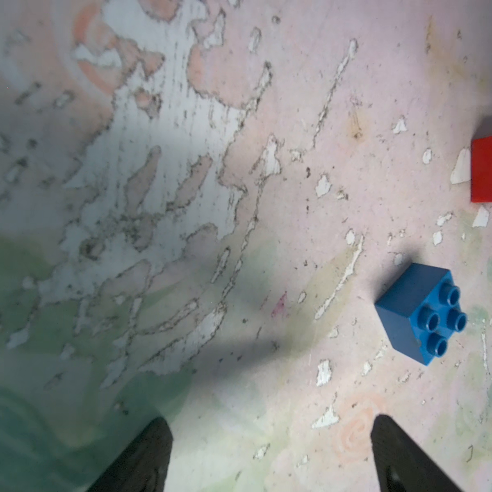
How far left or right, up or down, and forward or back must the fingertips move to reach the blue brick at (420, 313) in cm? right by 7, up by 2, forward by 4
